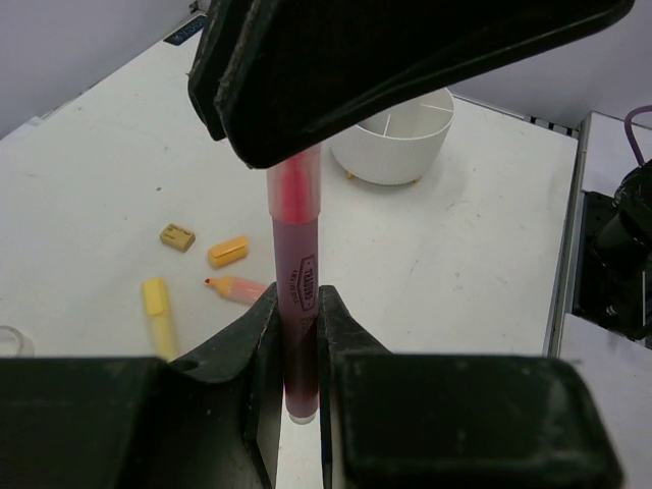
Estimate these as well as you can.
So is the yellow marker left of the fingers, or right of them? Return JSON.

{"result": "left"}

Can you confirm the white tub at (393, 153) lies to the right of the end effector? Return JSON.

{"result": true}

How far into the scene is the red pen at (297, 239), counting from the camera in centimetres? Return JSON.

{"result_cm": 9.5}

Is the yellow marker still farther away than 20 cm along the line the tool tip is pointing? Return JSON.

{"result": false}

